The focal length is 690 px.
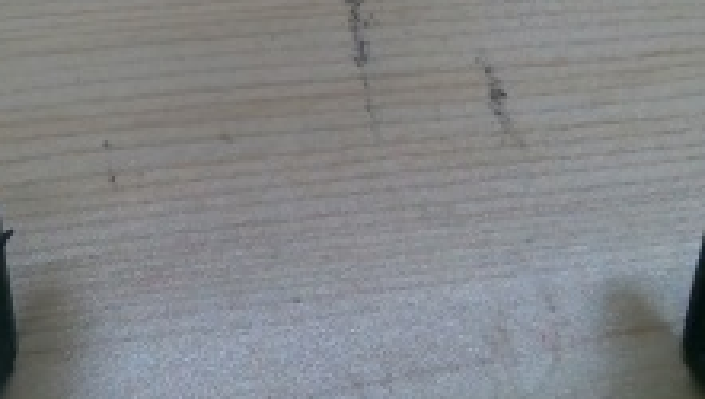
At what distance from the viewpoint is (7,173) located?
0.10 m

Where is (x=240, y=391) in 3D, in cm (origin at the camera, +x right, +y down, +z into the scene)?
(-1.5, 2.6, 9.4)

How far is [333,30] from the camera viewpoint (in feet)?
0.40

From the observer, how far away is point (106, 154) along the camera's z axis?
0.351ft

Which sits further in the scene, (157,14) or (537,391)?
(157,14)

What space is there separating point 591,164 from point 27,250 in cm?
8.8

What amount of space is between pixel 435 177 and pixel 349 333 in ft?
0.09

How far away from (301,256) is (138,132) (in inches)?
1.33

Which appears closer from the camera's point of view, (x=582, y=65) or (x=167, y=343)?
(x=167, y=343)

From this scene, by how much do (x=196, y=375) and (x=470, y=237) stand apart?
45 millimetres

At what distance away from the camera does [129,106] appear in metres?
0.11

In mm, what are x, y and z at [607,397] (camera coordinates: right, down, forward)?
(34, 27, 98)

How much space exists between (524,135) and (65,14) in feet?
0.27

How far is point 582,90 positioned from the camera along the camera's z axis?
0.12 meters

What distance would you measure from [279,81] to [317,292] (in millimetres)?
37

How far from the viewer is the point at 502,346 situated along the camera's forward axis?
0.10 meters

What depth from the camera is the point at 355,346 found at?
0.320 feet

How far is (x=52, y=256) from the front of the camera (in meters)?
0.10

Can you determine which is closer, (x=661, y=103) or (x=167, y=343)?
(x=167, y=343)

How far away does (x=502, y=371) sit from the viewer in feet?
0.32

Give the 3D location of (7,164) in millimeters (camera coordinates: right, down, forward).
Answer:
(-55, -6, 105)
